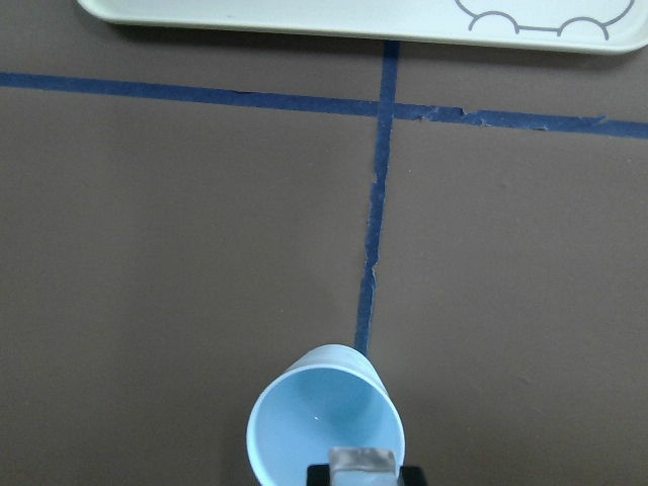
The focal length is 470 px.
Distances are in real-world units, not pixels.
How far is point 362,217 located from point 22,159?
236 millimetres

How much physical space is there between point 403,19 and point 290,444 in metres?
0.268

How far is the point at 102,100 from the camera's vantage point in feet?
1.032

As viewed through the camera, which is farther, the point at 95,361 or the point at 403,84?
the point at 95,361

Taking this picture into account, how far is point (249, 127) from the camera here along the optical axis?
12.10 inches

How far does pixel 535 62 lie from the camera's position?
0.292 m

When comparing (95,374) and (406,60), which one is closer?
(406,60)

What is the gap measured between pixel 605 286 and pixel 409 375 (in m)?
0.135

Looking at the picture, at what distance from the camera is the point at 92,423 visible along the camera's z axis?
322 millimetres

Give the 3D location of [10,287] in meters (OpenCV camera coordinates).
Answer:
(-0.218, 0.032, 0.324)

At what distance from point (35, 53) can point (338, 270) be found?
25.3 centimetres

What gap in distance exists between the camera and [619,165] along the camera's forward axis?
290mm

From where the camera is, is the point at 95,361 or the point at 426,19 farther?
the point at 95,361

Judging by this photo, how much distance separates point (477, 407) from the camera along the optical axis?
11.86 inches

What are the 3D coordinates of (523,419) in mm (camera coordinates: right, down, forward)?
(127, 114, 299)

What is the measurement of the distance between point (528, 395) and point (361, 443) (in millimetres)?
111

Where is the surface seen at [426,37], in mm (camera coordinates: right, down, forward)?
(63, -126, 290)

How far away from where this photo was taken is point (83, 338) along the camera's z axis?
32.1 centimetres

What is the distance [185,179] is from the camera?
31.2 cm

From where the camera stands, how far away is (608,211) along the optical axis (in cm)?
29.2

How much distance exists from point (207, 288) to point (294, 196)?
0.277 feet
